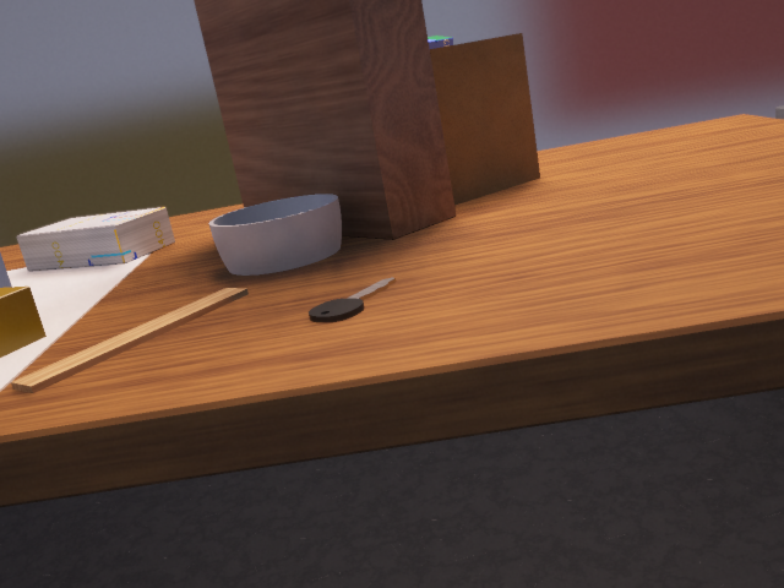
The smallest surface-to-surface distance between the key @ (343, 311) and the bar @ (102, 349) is 0.07 m.
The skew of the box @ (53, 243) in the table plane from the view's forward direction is 63°.
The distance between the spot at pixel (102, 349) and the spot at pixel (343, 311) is 0.11 m.
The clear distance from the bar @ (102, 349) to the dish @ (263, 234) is 0.03 m.
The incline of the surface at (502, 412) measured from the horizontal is 90°.
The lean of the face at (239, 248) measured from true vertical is 6°.
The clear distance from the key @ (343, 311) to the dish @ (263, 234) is 0.08 m.
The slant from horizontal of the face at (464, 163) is 90°.
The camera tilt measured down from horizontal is 16°.
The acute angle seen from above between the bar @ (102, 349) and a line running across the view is 54°.
